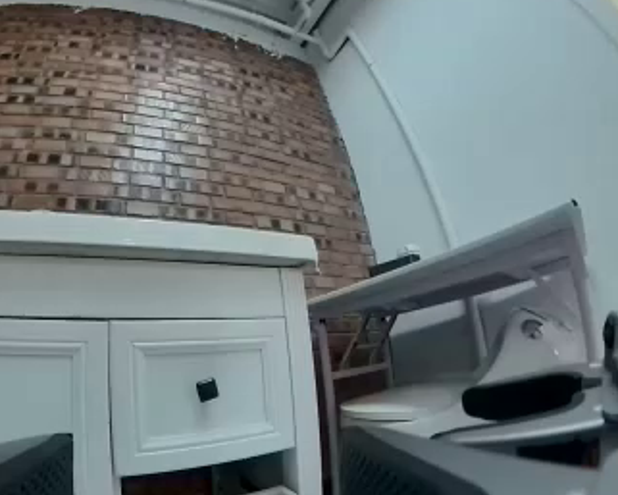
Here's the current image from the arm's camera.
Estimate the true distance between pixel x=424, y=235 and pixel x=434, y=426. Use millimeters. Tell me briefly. The distance of pixel x=424, y=235 from pixel x=434, y=426 is about 825 millimeters.
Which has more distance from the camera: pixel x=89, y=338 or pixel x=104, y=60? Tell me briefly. Looking at pixel x=104, y=60 and pixel x=89, y=338, the one further back is pixel x=104, y=60.
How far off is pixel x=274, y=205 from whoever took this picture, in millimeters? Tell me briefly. The distance between the lens and pixel x=274, y=205 is 1189 millimeters.
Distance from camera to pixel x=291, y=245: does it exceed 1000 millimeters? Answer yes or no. No
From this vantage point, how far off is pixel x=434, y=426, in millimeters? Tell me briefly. Pixel x=434, y=426 is at a depth of 591 millimeters.
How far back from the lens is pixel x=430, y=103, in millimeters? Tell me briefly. Measured from the camera, pixel x=430, y=103 is 1272 millimeters away.
